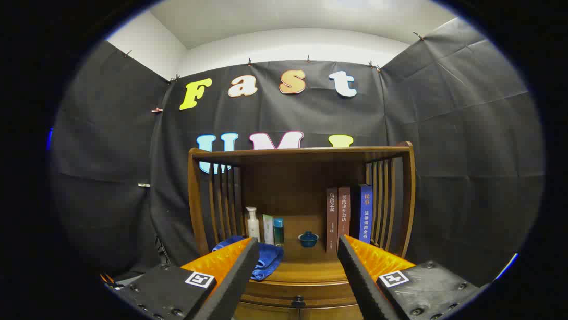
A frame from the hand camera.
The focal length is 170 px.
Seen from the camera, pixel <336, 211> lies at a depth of 50 cm.
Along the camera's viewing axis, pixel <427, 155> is 72 cm out.
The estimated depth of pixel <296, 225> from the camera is 68 cm.
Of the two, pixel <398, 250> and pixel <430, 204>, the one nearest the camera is pixel <398, 250>.
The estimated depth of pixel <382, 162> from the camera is 50 cm.
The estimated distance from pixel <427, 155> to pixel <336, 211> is 72 cm.
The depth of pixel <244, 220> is 67 cm.
